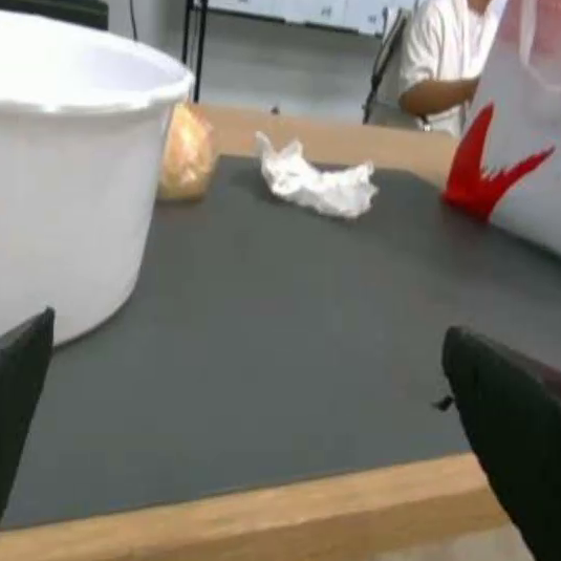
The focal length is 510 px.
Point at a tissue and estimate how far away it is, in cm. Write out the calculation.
Location: (342, 192)
Opposite edges: (261, 162), (372, 195)
Apparent size = sqrt((372 - 261)**2 + (195 - 162)**2) = 116 px
Physical size ~ 10.0 cm
Depth = focal length * physical size / apparent size = 510 * 10.0 / 116 = 44.0 cm
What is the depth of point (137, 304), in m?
0.28
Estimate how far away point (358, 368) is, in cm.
26.9
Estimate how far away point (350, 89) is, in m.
3.25
